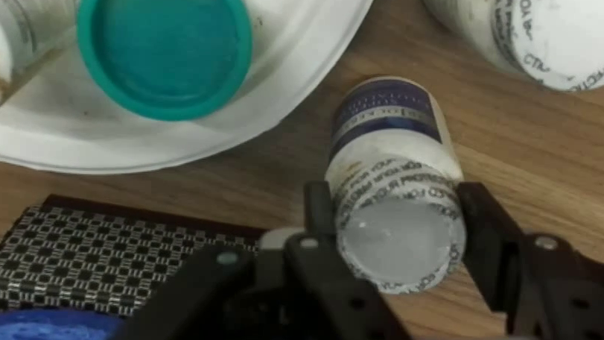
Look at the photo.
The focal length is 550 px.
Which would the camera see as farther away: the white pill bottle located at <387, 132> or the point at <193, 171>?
the point at <193, 171>

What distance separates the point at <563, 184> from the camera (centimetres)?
approx. 25.4cm

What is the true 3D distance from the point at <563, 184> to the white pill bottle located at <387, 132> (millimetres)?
approx. 124mm

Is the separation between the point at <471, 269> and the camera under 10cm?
no

